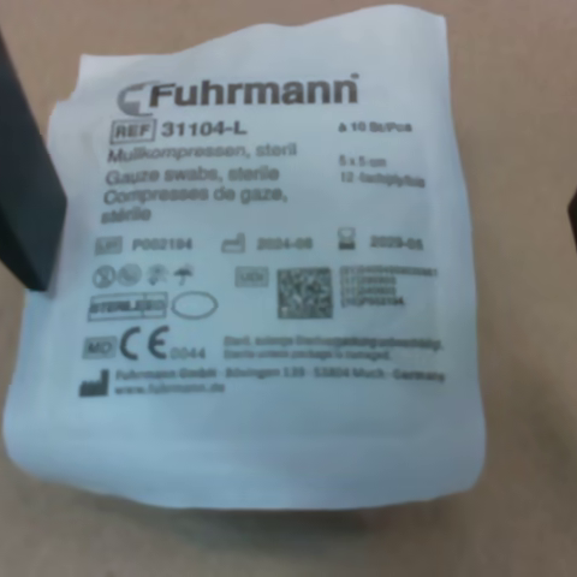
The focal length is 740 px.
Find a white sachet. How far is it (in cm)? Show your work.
Position in the image: (248, 257)
Endpoints: (55, 277), (472, 249)
Span in pixels = √((472 − 55)² + (277 − 249)²) = 418 px
Actual span ≈ 6.8 cm
Depth = focal length × actual span / span in pixels = 740 × 6.8 / 418 = 12.0 cm
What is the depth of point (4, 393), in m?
0.137
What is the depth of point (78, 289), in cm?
11.8
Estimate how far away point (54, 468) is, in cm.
11.2
